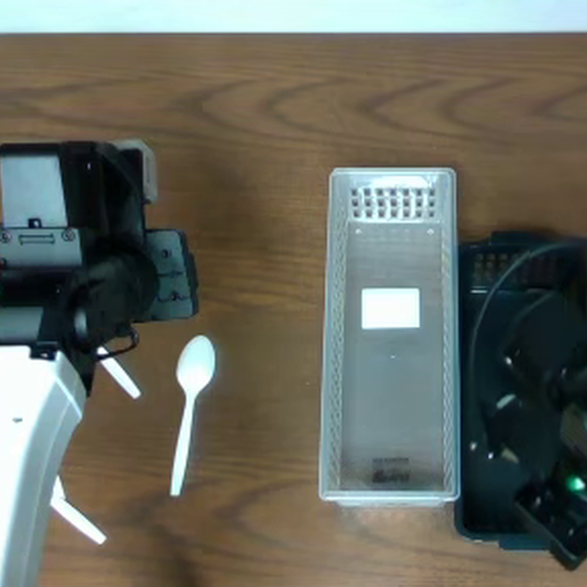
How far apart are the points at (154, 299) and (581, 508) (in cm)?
34.0
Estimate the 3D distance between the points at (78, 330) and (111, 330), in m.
0.047
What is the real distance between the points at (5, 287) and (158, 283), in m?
0.173
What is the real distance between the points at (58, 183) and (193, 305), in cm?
15.7
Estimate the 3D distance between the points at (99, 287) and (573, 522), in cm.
35.9
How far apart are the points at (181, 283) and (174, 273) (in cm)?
0.8
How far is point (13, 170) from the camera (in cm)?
54.3
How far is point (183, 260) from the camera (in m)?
0.672
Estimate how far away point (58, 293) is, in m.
0.507
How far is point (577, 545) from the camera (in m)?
0.655
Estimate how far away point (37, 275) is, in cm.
51.8
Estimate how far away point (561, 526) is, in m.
0.661
